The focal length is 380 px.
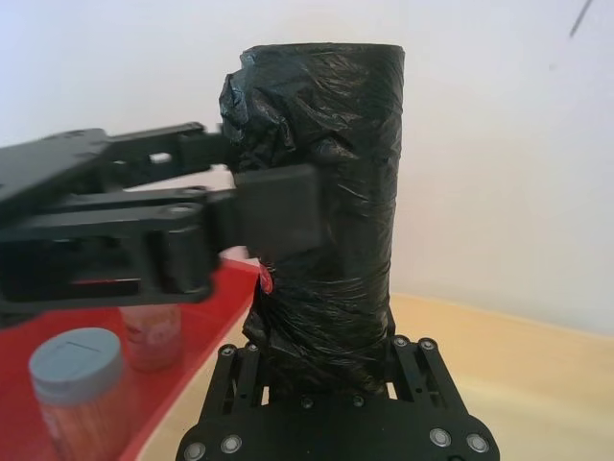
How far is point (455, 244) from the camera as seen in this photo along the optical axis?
0.409 m

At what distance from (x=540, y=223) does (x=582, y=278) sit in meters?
0.081

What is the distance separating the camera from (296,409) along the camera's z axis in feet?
0.371

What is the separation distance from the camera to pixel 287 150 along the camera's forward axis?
10.1 centimetres

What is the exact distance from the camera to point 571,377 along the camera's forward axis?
35.6 centimetres

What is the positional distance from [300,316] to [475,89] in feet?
0.971

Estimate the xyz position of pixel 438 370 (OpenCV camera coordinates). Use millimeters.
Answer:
(46, 50, 134)

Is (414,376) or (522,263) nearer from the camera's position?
(414,376)

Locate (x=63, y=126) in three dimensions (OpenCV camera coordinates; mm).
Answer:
(-322, -137, 491)

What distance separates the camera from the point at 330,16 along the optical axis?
341 mm

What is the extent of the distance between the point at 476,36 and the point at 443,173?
0.403ft

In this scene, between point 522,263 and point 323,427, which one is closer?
point 323,427

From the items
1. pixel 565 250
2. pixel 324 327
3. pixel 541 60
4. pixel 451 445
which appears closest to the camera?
pixel 451 445

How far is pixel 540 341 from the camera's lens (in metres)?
0.370

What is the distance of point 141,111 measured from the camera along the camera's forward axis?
1.489ft

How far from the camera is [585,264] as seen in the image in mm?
383

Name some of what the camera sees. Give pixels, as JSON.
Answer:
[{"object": "bag", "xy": [326, 192]}]

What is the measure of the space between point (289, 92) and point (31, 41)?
525mm
